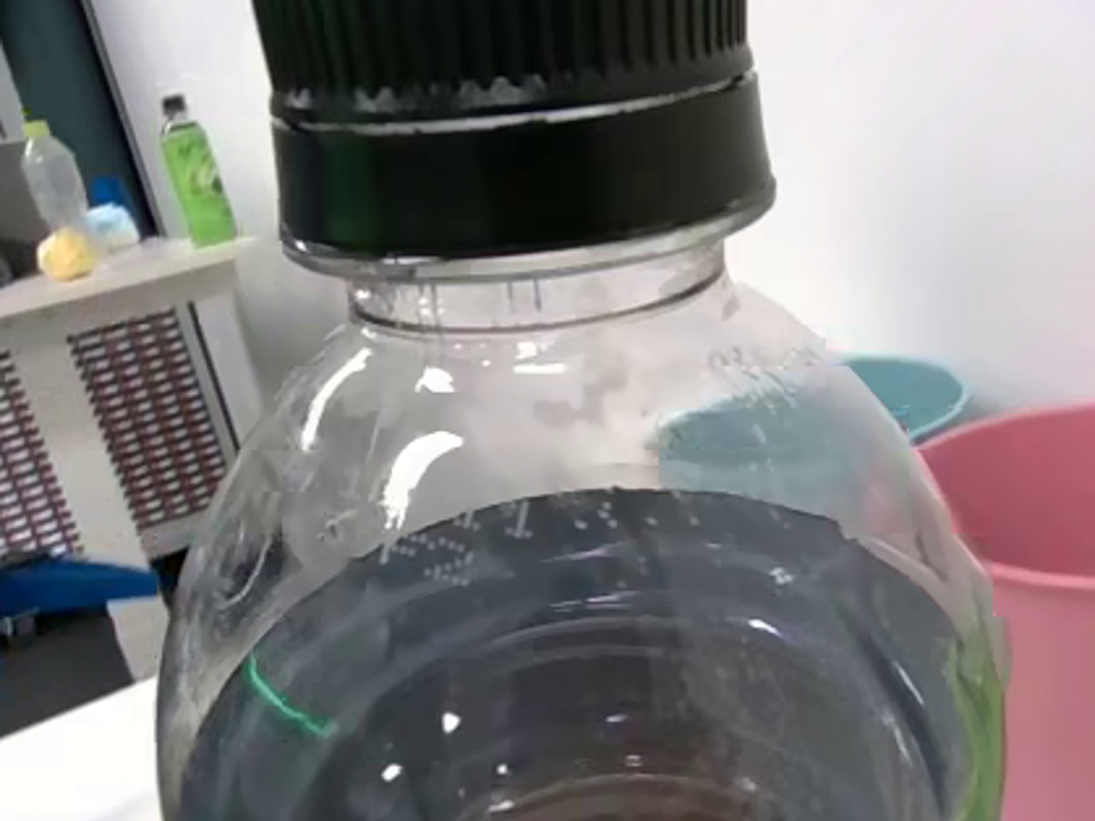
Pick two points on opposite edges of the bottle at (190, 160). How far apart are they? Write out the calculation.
Real size ~ 22.4 cm
Edge pixels: (168, 94), (217, 240)
Size in the image = sqrt((217 - 168)**2 + (240 - 94)**2) = 154 px
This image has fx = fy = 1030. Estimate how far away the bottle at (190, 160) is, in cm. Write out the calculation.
Depth = focal length * real size / size in the image = 1030 * 22.4 / 154 = 149.8 cm
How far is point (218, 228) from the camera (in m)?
1.434
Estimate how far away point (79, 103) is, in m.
2.490
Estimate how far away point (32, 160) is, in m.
1.340
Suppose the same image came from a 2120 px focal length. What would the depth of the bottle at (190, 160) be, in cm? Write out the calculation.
Depth = focal length * real size / size in the image = 2120 * 22.4 / 154 = 308.4 cm
